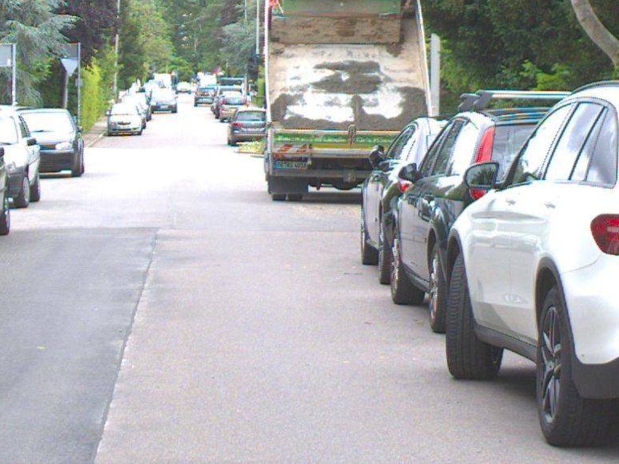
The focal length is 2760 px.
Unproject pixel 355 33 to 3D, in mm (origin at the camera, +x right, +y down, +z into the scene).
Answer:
(725, -3115, 43532)

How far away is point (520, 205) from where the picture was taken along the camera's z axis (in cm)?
1422

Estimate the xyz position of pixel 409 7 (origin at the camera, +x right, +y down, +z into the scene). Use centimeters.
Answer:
(157, -351, 4329)

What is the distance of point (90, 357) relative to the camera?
1651cm

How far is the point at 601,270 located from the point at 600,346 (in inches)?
12.9

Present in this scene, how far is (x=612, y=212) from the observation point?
12.0 metres

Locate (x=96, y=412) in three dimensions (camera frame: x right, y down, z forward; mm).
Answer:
(-1051, 881, 13573)

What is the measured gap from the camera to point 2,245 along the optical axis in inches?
1147

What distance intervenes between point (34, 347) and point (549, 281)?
4935 mm

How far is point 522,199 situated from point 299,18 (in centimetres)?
2921

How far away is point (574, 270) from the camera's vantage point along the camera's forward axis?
40.0 feet

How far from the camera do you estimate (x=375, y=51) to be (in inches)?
1707

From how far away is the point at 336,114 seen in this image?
41843 mm

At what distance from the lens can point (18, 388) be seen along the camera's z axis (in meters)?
14.9

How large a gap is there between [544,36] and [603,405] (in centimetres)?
3714

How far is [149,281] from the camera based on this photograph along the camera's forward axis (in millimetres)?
23406
